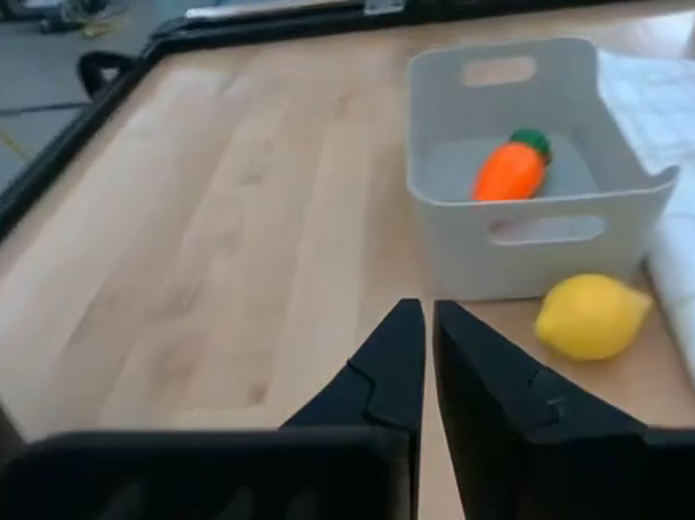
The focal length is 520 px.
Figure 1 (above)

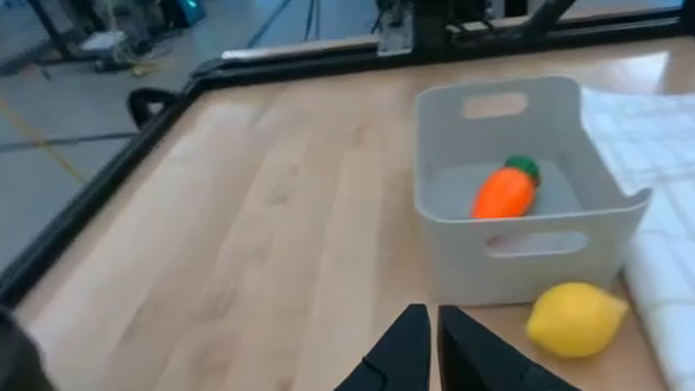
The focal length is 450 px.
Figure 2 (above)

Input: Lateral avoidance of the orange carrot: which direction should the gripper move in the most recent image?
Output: left
